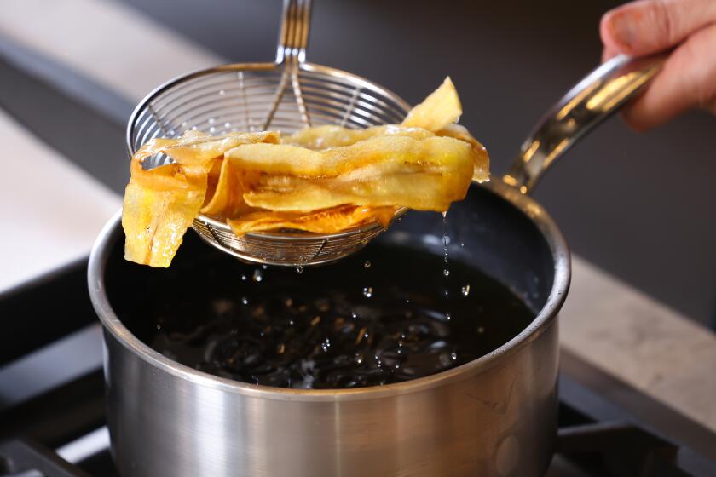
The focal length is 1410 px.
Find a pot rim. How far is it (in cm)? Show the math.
Location: (343, 394)
Endpoints: (105, 336), (565, 295)
Size in pixels = sqrt((565 - 105)^2 + (336 - 295)^2) = 462 px
Physical size: about 16.0 cm
Depth = focal length * physical size / size in pixels = 1410 * 16.0 / 462 = 48.8 cm
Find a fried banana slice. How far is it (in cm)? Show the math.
Location: (355, 174)
Endpoints: (234, 172), (471, 170)
Size in pixels = sqrt((471 - 234)^2 + (172 - 170)^2) = 237 px
Physical size: about 8.4 cm
Depth = focal length * physical size / size in pixels = 1410 * 8.4 / 237 = 50.0 cm
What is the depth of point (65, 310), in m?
0.652
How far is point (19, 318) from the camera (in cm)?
63.2
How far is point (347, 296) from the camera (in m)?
0.615
